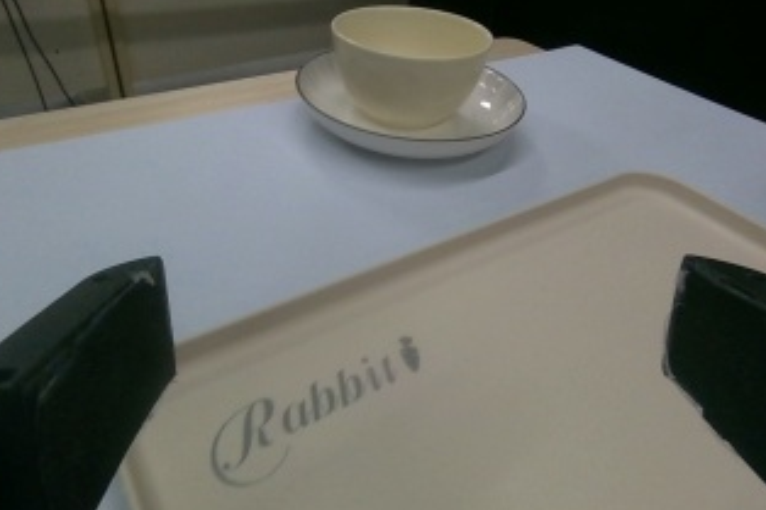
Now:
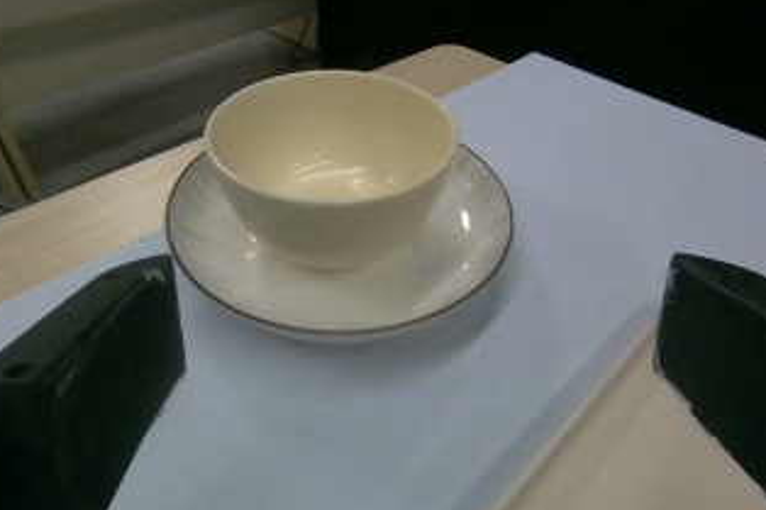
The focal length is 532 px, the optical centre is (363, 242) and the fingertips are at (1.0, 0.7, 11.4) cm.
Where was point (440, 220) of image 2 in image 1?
[472, 112]
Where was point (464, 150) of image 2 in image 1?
[494, 71]
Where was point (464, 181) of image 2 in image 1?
[492, 88]
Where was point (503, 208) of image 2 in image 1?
[519, 102]
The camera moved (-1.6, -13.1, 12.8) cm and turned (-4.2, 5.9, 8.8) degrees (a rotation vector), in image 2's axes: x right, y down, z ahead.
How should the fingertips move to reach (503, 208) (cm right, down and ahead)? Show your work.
Same point in image 1: (519, 102)
Lens distortion: small
Without the rotation = (519, 102) rotated by (4.2, -5.9, -8.8) degrees = (438, 45)
Shift in y = 45 - 208 = -163 px
Pixels from centre = 45 - 242 = -197 px
Depth = (focal length * move down - pixels from centre * move ahead) / shift = (532 * (-13.1) - (-197) * 12.8) / (-163) = (-6969.2 - (-2521.6)) / (-163) = -4447.6 / (-163) = 27.3 cm
Right of the camera = (x - centre x) * depth / focal length = (503 - 363) * 27.3 / 532 = 7.2 cm
Down from the camera = (y - centre y) * depth / focal length = (208 - 242) * 27.3 / 532 = -1.7 cm
From the fingertips = (right, down, depth) - fingertips = (7.2, -1.7, 27.3) - (1.0, 0.7, 11.4) = (6.2, -2.4, 15.9) cm
If I closed now, would that point be between the fingertips? no
